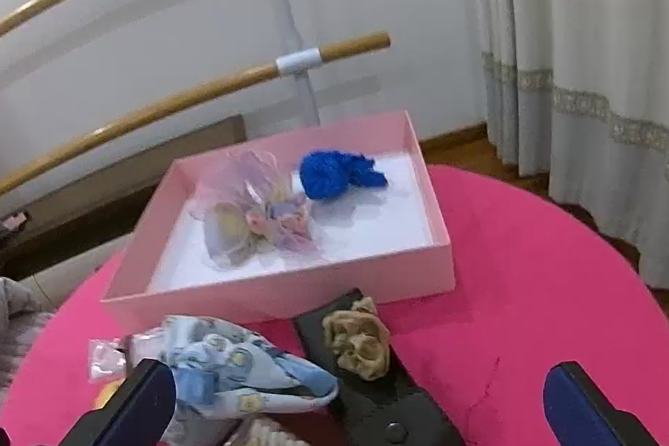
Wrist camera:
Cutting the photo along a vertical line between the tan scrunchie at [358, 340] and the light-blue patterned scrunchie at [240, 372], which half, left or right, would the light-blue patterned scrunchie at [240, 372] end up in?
left
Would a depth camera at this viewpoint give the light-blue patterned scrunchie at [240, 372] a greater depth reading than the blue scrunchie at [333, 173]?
no
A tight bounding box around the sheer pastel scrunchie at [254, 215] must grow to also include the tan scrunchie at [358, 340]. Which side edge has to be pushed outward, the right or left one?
right
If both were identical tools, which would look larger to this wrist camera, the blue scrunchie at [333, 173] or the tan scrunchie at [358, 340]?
the tan scrunchie
